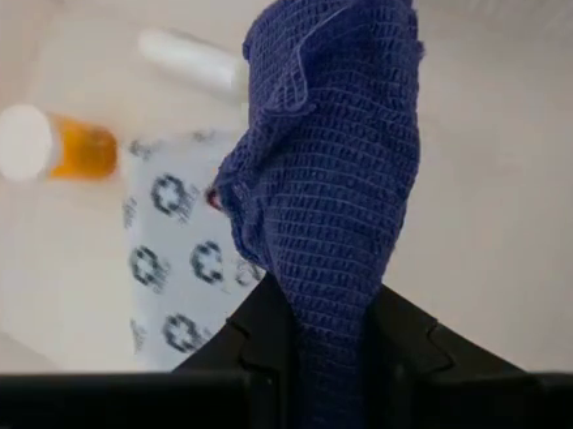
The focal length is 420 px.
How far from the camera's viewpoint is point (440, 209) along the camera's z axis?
216 mm

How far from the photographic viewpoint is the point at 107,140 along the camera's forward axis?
0.25m

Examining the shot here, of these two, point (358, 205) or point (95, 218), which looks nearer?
point (358, 205)

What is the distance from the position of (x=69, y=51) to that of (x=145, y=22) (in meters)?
0.05

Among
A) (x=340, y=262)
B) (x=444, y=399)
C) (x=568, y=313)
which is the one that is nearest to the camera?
(x=444, y=399)

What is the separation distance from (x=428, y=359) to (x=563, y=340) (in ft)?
0.64

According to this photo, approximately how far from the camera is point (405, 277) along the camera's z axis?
0.739 feet

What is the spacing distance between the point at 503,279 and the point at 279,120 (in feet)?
0.59

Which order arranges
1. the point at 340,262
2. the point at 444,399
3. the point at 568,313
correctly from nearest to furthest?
the point at 444,399
the point at 340,262
the point at 568,313

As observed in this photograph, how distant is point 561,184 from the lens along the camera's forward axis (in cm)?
20.4

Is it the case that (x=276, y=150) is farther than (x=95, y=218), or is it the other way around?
(x=95, y=218)

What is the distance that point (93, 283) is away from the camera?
0.27m

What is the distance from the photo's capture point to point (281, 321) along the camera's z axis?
0.07m

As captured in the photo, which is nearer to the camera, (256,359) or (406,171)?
(256,359)

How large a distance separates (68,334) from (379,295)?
0.873ft

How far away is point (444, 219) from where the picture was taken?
216 millimetres

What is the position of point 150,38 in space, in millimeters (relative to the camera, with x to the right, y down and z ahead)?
(-76, -99, 235)

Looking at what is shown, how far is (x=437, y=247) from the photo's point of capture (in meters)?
0.22

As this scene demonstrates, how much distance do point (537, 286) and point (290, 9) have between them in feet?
0.63

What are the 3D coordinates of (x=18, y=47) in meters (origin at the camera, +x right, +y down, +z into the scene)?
(-0.169, -0.105, 0.260)

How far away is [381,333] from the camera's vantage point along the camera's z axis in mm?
73

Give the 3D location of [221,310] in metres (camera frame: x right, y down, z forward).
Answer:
(-0.038, 0.056, 0.244)

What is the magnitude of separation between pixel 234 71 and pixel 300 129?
6.12 inches
